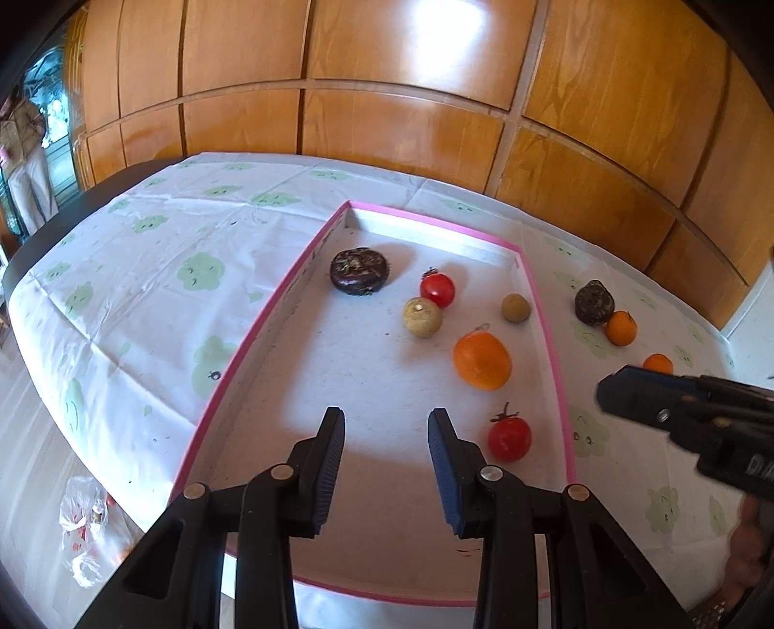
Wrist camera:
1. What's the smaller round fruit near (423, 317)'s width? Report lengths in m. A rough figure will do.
Something like 0.03 meters.
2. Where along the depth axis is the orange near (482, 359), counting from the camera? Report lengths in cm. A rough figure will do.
That's 17 centimeters.
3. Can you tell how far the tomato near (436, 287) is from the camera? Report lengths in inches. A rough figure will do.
It's roughly 9 inches from the lens.
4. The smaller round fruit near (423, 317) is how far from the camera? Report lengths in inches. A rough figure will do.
The smaller round fruit near (423, 317) sits about 8 inches away.
